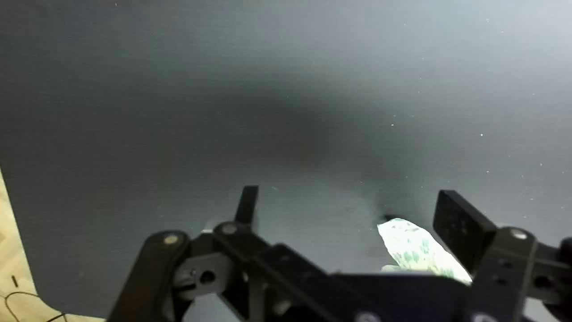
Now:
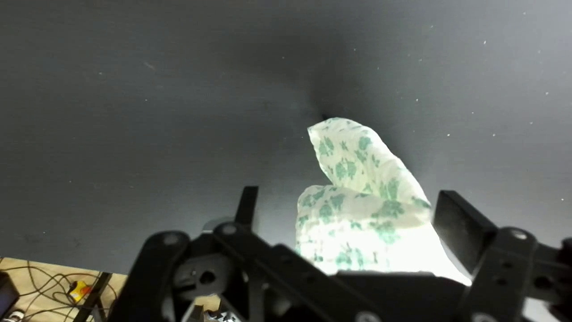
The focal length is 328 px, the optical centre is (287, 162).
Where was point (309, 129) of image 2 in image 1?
[379, 224]
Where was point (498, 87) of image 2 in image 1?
[503, 196]
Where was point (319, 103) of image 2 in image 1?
[386, 207]
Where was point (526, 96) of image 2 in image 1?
[522, 201]
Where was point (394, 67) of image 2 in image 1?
[435, 185]
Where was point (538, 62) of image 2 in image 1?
[526, 181]
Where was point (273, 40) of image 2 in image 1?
[358, 172]
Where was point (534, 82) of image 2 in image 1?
[526, 192]
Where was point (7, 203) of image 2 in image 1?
hidden
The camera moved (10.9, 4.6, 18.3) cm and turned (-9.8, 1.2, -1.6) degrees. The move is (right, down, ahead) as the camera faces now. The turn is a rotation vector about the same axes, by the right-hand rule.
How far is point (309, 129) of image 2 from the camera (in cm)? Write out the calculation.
In image 1: (379, 224)
Lens distortion: small
Corrected for the turn = (379, 224) rotated by (9.8, -1.2, 1.6) degrees = (369, 169)
Disparity in x = 369 − 309 = 60 px
Pixels from centre = 369 − 287 = 82 px
Depth = (focal length × move right − pixels from centre × move ahead) / disparity = (328 × 10.9 − 82 × 18.3) / 60 = (3575.2 − 1500.6) / 60 = 2074.6 / 60 = 34.6 cm
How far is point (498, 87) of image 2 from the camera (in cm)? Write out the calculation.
In image 1: (503, 196)
Lens distortion: small
Corrected for the turn = (503, 196) rotated by (9.8, -1.2, 1.6) degrees = (492, 145)
Disparity in y = 145 − 87 = 58 px
Pixels from centre = 145 − 162 = -17 px
Depth = (focal length × move down − pixels from centre × move ahead) / disparity = (328 × 4.6 − (-17) × 18.3) / 58 = (1508.8 − (-311.1)) / 58 = 1819.9 / 58 = 31.4 cm
